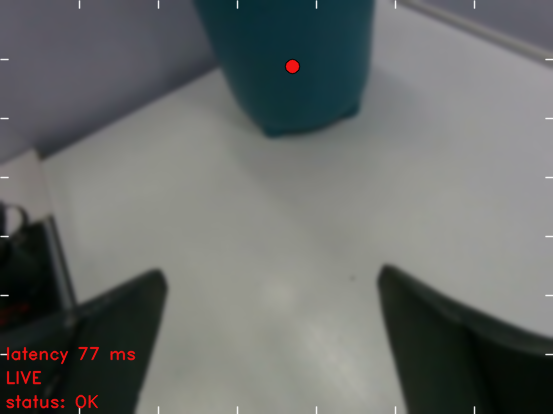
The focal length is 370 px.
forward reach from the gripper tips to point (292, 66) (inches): 13.0
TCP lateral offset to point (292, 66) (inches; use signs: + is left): -0.6
